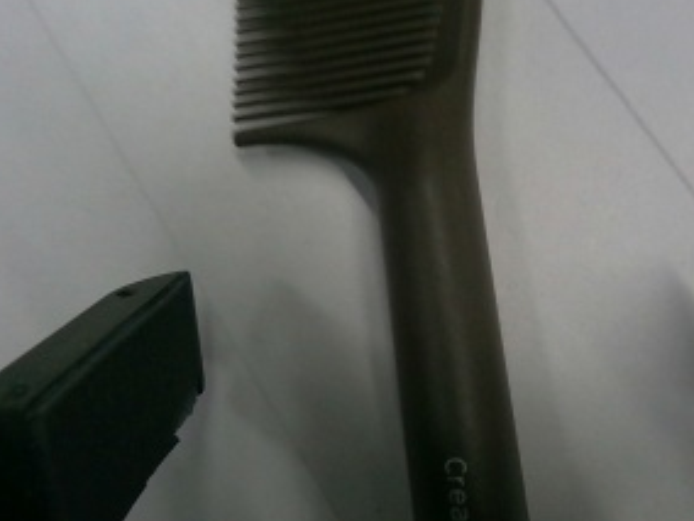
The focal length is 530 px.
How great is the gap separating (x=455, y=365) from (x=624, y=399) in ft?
0.12

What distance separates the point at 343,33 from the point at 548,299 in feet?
0.22

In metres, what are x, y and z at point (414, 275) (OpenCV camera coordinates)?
(0.012, 0.003, 0.092)

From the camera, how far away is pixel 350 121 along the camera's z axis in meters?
0.10

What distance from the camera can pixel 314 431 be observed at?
10.3 centimetres

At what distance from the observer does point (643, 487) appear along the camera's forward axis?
93mm

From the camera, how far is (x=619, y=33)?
104 millimetres

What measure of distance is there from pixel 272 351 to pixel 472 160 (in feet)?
0.18

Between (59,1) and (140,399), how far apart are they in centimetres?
9.5

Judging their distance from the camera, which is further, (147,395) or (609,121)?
(609,121)

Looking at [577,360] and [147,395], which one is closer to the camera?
[147,395]

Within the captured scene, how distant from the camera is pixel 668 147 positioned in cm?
10.0

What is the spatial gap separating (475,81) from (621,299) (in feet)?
0.17

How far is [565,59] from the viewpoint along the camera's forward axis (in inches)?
4.13

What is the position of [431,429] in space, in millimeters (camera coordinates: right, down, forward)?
(14, 27, 84)

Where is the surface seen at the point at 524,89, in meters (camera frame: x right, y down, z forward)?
(0.036, -0.035, 0.105)

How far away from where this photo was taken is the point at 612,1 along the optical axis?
10.5 centimetres

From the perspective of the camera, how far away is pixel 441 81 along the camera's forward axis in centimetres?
9.9

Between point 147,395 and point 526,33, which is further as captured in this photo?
point 526,33

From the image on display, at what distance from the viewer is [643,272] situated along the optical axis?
0.10 m

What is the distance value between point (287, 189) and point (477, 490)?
0.217ft
